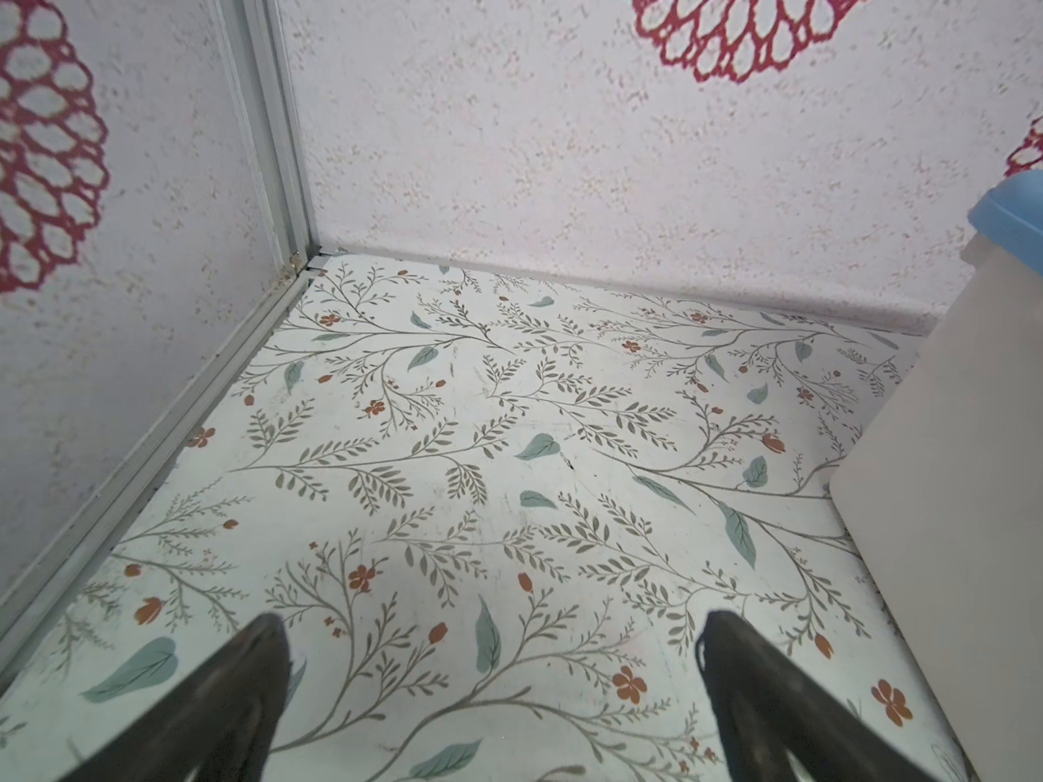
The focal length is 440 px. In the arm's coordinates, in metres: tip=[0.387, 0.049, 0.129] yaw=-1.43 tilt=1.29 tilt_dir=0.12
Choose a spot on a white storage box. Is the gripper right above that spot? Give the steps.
White storage box: pixel (997, 487)
Spot straight below the gripper: (477, 759)
Offset right in the picture ≈ 0.220 m
Offset up in the picture ≈ 0.075 m
Picture right, in the arm's axes = (cos(yaw), sin(yaw)) = (cos(-1.43), sin(-1.43)) = (0.140, -0.990)
Picture up, in the arm's axes = (-sin(yaw), cos(yaw)) = (0.990, 0.140)
Move = offset right * picture right + offset up * picture up = 0.220 * (0.140, -0.990) + 0.075 * (0.990, 0.140) = (0.105, -0.207) m
Goal = tip + move = (0.387, 0.049) + (0.105, -0.207) = (0.492, -0.158) m
Distance to move = sqrt(0.105^2 + (-0.207)^2) = 0.232 m
Lined up (within 0.02 m)? 0.232 >= 0.02, so no
